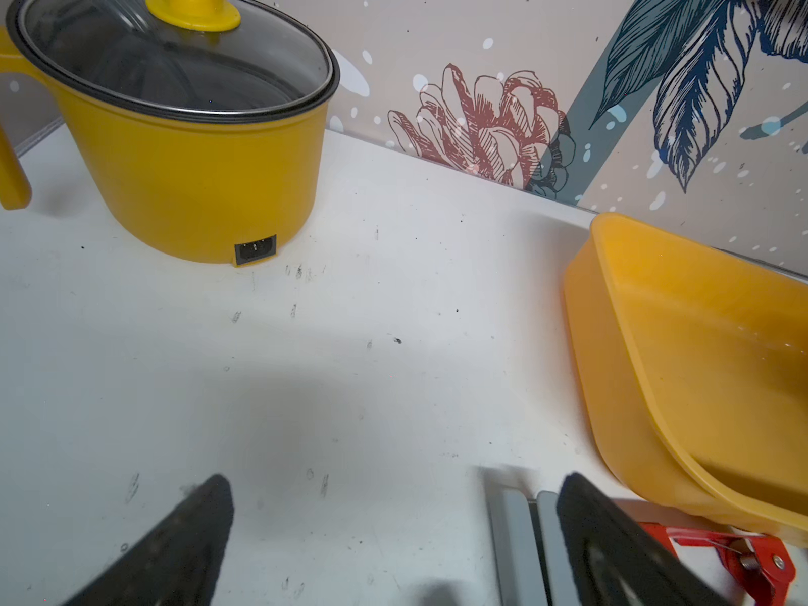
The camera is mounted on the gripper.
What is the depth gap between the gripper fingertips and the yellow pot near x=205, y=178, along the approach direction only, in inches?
Roughly 5.7 in.
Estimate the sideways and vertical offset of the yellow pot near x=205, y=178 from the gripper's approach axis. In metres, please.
Move 0.110 m left and 0.056 m up.
